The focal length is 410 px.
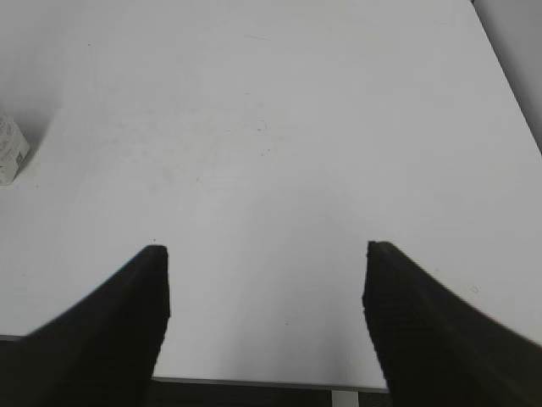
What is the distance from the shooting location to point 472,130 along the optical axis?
49.0cm

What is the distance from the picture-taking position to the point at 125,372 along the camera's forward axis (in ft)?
0.289

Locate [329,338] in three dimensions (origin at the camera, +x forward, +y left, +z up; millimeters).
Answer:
(341, -47, -123)

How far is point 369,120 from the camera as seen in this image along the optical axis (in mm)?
491

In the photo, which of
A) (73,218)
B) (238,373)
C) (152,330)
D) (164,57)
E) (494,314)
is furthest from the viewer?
(164,57)

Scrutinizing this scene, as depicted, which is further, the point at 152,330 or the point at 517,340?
the point at 152,330

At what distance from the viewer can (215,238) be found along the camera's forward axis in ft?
1.278

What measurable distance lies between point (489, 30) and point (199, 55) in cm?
44.2

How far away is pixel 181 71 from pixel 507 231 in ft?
1.345

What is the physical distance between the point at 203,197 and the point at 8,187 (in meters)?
0.191

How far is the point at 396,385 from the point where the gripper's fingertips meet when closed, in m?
0.043

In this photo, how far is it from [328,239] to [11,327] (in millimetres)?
275

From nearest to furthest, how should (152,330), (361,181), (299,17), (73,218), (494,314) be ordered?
(152,330), (494,314), (73,218), (361,181), (299,17)

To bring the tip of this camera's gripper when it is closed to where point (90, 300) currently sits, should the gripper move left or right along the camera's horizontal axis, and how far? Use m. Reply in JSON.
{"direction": "left", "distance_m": 0.037}

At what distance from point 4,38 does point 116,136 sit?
0.241m

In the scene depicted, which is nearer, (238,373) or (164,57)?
(238,373)

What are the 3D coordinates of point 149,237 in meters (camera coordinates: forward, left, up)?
(0.386, 0.115, -0.046)

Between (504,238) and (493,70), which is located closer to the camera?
(504,238)

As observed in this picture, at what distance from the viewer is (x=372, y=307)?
0.115 metres

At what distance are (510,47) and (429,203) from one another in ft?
1.079

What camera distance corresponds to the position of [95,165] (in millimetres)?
432

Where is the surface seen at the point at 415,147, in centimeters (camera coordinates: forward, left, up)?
(47.0, -16.1, 4.6)

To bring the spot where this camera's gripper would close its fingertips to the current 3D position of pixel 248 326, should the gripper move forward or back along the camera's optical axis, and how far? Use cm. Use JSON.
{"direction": "forward", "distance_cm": 22.2}

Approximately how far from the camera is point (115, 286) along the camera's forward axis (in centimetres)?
9.3

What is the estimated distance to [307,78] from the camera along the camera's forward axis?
530mm

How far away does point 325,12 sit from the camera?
0.618 meters

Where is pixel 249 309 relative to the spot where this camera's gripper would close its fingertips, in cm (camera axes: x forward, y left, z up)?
(23.1, 1.9, -7.7)
